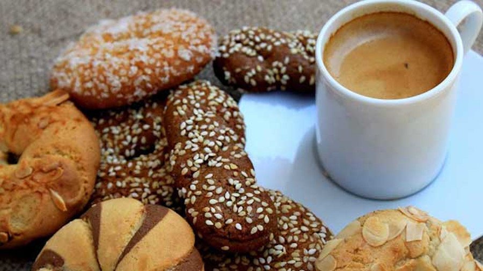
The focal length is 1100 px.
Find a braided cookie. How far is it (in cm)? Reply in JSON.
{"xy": [216, 169], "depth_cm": 44.9}
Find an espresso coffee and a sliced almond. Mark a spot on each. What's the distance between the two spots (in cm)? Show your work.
Espresso coffee: at (388, 56), depth ≈ 46.1 cm
Sliced almond: at (414, 213), depth ≈ 42.1 cm
Gap in the image plane ≈ 6.4 cm
Depth gap = 46.1 - 42.1 = 4.0 cm
Distance = √(gap in the image plane² + depth gap²) = √(6.4² + 4.0²) = 7.5 cm
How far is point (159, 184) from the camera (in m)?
0.469
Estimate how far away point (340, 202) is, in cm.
46.8
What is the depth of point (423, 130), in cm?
43.1
